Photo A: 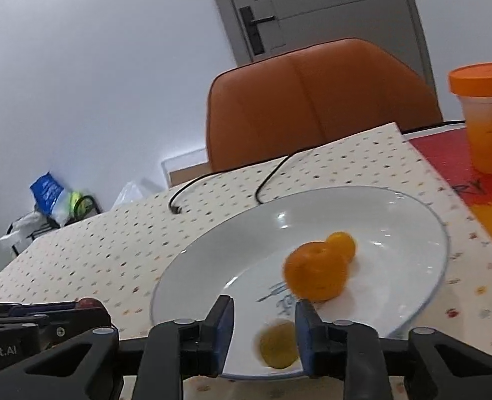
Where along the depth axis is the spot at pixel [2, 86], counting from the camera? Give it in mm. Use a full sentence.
Judging by eye, the spot at pixel [2, 86] is 1798 millimetres from the camera.
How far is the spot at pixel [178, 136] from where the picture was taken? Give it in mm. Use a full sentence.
From the lens, the spot at pixel [178, 136] is about 1832 millimetres away.
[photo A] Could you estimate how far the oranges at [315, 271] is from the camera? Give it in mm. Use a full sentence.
The z-distance from the camera to the oranges at [315, 271] is 236 millimetres.
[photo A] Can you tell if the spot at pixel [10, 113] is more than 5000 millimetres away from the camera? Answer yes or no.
No.
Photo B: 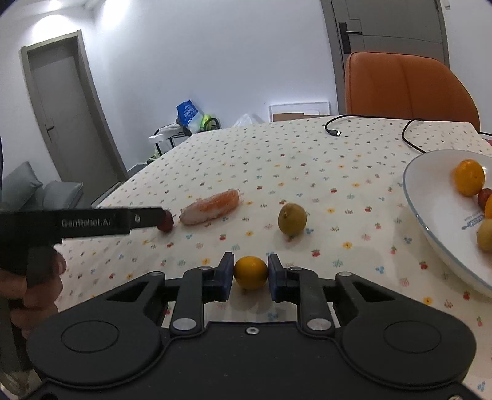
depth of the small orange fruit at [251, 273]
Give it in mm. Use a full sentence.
In camera coordinates, the small orange fruit at [251, 273] has a depth of 123 millimetres.
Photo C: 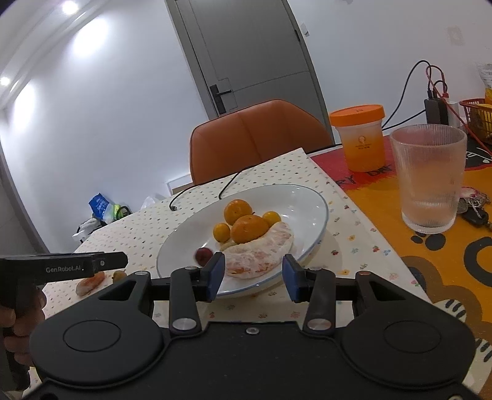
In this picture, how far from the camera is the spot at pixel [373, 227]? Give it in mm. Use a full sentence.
The spot at pixel [373, 227] is at a depth of 227 millimetres.
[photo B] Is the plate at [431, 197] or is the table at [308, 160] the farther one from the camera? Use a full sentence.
Checking the plate at [431, 197] against the table at [308, 160], the farther from the camera turns out to be the table.
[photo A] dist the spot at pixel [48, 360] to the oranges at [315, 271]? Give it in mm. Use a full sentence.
The oranges at [315, 271] lie at a distance from the spot at pixel [48, 360] of about 187 millimetres.
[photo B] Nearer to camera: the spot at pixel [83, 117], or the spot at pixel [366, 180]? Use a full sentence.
Comparing how far the spot at pixel [83, 117] and the spot at pixel [366, 180] are from the camera, the nearer is the spot at pixel [366, 180].
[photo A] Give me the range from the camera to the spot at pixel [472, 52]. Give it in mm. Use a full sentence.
The spot at pixel [472, 52] is at a depth of 1087 millimetres.
